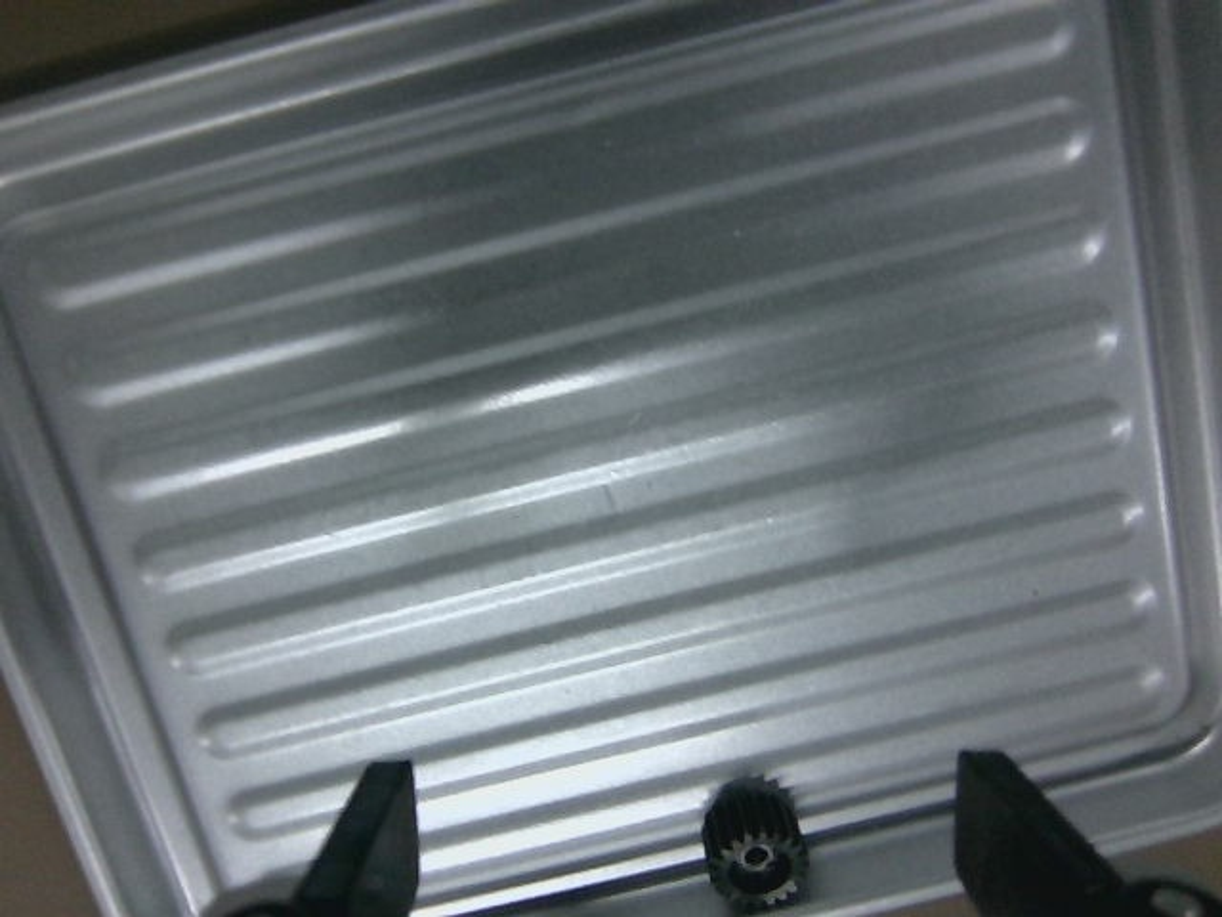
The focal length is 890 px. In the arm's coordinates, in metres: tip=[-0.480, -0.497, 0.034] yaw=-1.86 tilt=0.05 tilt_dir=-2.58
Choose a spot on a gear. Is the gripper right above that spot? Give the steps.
Gear: pixel (757, 854)
Going straight down, the gripper lands at: (661, 695)
Offset right in the picture ≈ 0.020 m
Offset up in the picture ≈ -0.037 m
Picture right, in the arm's axes = (cos(yaw), sin(yaw)) = (cos(-1.86), sin(-1.86)) = (-0.285, -0.958)
Picture up, in the arm's axes = (-sin(yaw), cos(yaw)) = (0.958, -0.285)
Move = offset right × picture right + offset up × picture up = 0.020 × (-0.285, -0.958) + (-0.037) × (0.958, -0.285) = (-0.041, -0.009) m
Target = tip + move = (-0.480, -0.497) + (-0.041, -0.009) = (-0.521, -0.506) m
Length of the move = √((-0.041)² + (-0.009)²) = 0.042 m
Lined up (within 0.02 m)? 0.042 ≥ 0.02, so no
